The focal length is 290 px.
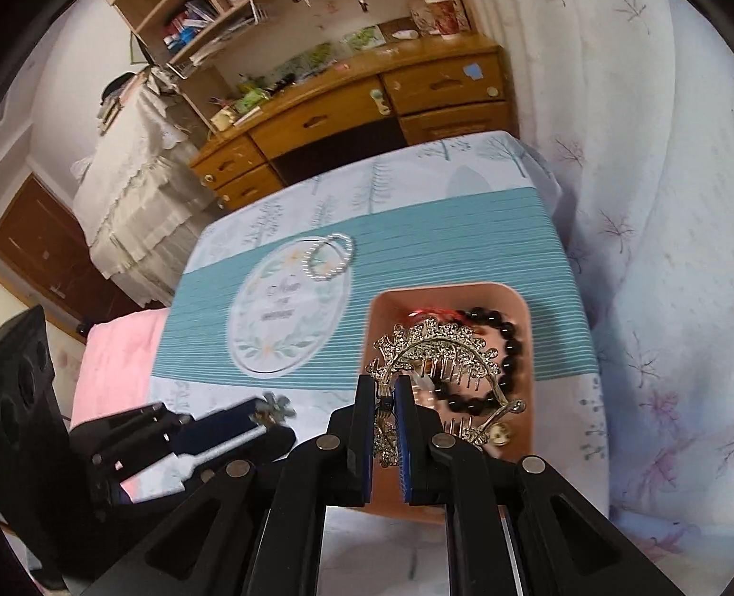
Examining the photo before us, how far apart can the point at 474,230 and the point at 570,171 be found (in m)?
0.415

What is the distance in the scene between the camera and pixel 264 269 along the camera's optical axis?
417 mm

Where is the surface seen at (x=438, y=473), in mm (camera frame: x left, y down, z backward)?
(-19, 46, -65)

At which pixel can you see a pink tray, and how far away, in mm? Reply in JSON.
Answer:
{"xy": [507, 299], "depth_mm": 211}

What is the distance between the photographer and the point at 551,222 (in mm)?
265

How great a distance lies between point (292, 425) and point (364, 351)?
123 mm

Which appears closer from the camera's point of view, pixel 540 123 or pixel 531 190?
pixel 531 190

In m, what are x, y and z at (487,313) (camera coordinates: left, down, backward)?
(-0.103, 0.013, -0.233)

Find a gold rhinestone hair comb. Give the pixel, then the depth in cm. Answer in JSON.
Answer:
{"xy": [444, 339], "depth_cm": 13.6}

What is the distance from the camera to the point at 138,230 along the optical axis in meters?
1.160

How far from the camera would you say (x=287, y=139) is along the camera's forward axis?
868 millimetres

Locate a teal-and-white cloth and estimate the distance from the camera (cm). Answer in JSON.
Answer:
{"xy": [463, 253], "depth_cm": 29.0}

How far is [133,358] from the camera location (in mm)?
756

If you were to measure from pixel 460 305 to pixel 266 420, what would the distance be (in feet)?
0.588

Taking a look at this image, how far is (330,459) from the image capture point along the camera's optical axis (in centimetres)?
6.9

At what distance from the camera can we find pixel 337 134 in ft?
2.773

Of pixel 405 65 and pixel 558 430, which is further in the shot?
pixel 405 65

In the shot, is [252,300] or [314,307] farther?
[252,300]

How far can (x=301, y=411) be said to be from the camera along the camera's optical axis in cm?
27.4
